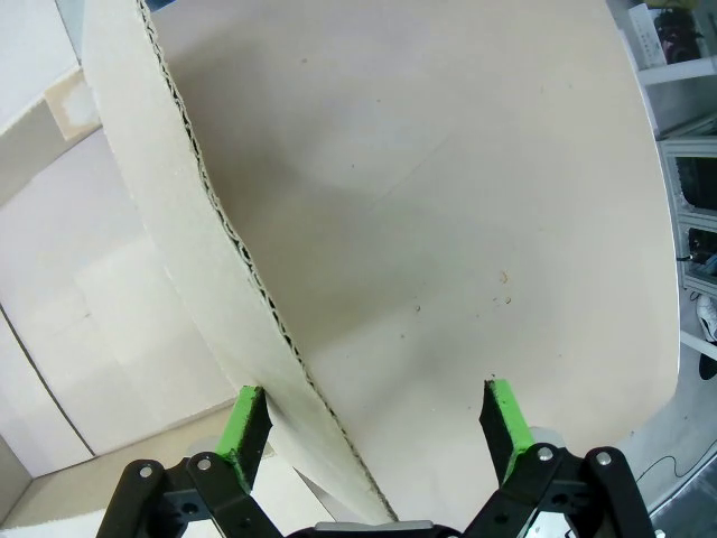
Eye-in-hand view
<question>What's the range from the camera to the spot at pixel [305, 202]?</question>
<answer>I'd say 0.289 metres.</answer>
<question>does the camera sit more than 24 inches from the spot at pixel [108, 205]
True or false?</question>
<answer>false</answer>
